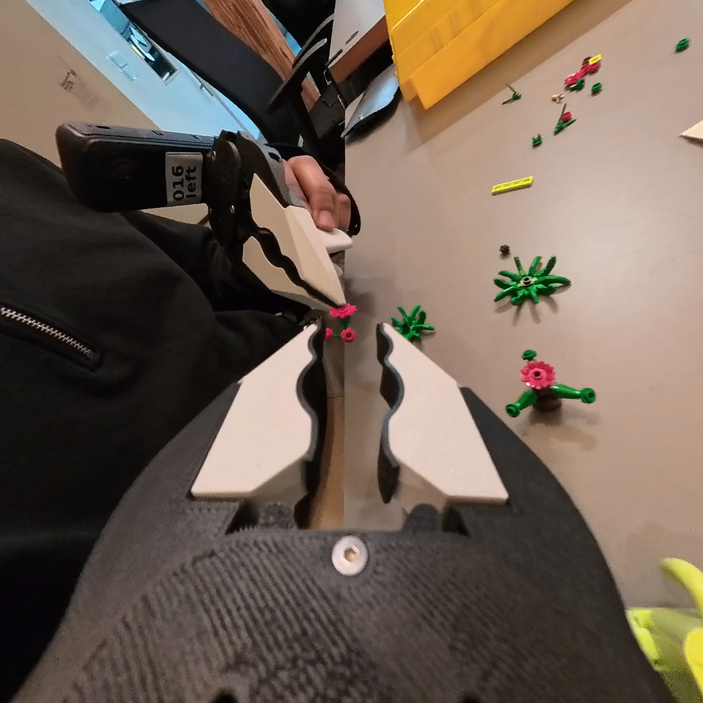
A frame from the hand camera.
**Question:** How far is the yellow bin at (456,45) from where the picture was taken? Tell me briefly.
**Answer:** Approximately 36.2 cm.

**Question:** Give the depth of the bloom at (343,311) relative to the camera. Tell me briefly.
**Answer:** 16.4 cm, roughly.

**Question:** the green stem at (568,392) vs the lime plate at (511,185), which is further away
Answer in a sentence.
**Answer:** My answer is the lime plate.

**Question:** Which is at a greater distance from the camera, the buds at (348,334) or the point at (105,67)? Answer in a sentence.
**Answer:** I think the point at (105,67).

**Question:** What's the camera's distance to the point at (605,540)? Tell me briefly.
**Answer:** Close to 13.4 cm.

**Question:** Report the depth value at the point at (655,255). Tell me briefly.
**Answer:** Roughly 17.4 cm.

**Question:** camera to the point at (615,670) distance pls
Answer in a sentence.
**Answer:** It's about 3.9 cm away.

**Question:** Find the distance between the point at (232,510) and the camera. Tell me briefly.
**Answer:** Around 6.0 cm.

